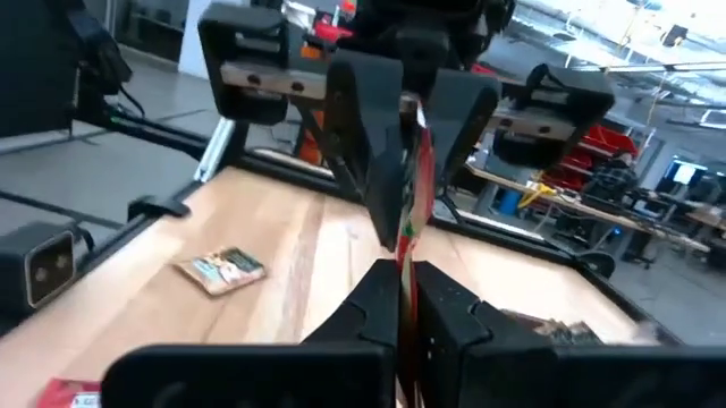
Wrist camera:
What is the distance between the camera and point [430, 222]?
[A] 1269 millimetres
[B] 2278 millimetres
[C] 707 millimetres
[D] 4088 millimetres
[C] 707 millimetres
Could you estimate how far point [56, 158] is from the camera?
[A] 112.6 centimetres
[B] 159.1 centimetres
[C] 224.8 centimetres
[C] 224.8 centimetres
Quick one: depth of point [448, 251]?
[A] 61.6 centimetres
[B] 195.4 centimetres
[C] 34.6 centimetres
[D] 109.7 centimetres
[A] 61.6 centimetres
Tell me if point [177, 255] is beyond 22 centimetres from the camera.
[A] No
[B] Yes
[B] Yes
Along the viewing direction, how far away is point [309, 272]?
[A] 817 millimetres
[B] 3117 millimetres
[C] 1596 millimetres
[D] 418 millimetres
[D] 418 millimetres
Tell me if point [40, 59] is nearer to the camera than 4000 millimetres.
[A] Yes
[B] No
[A] Yes
